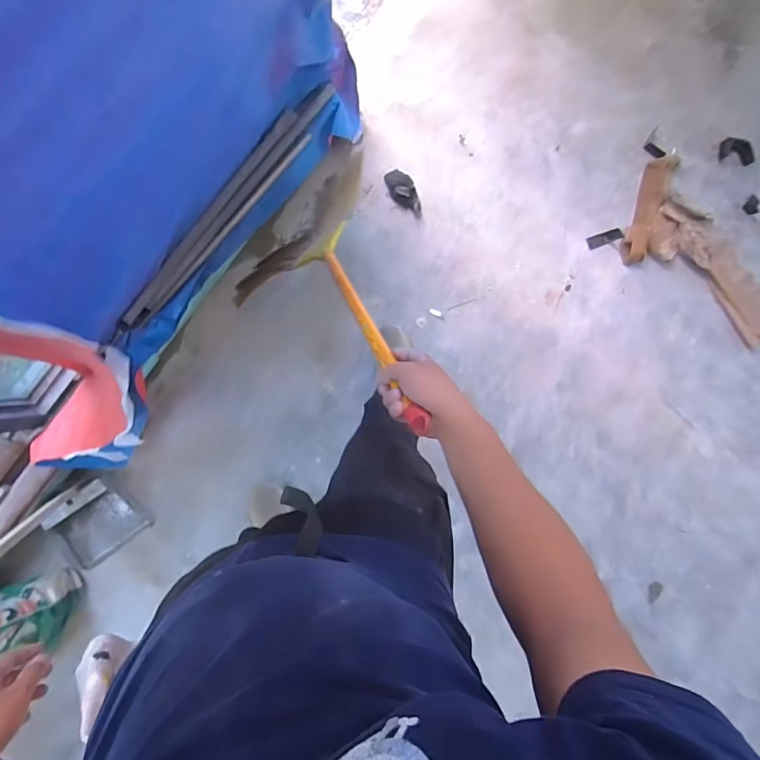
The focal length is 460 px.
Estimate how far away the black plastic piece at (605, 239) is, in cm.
143.2
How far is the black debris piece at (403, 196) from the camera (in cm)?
136.5
